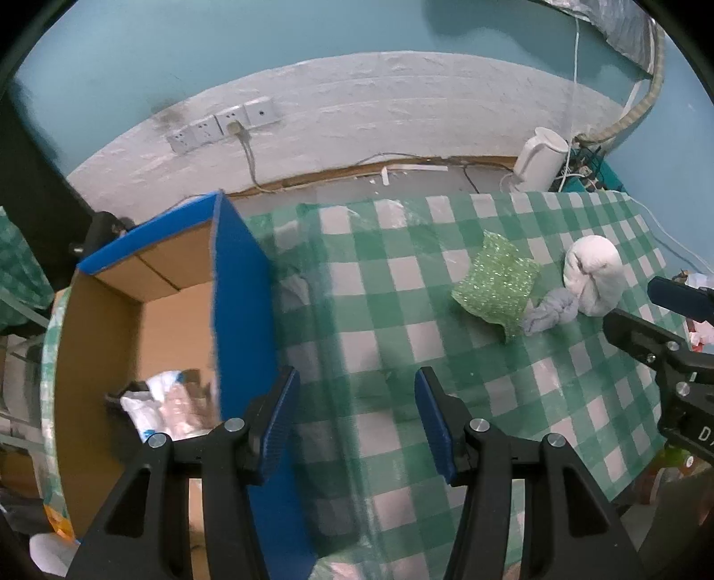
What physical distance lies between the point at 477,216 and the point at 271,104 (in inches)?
24.19

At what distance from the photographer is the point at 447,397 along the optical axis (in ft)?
0.294

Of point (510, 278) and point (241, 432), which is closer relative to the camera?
point (241, 432)

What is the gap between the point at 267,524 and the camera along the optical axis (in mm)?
110

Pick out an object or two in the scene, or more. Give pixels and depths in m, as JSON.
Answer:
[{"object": "blue cardboard box", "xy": [241, 312], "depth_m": 0.175}]

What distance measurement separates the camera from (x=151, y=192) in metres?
0.702

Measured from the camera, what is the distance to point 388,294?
0.826ft

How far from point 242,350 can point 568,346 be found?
0.314 metres

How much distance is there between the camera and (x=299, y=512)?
16.7cm

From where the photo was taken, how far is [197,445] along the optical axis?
0.066m

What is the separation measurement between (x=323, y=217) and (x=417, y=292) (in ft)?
0.400

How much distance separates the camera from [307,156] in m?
0.745

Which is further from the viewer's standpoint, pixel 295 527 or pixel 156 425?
pixel 156 425

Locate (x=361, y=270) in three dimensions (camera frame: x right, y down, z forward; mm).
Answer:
(6, -29, 258)

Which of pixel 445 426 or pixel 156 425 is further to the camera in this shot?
pixel 156 425

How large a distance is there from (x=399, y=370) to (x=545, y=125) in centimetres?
100.2

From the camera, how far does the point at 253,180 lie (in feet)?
2.574

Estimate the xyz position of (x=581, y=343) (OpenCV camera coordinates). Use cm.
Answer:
(25.9, 4.9, 23.1)
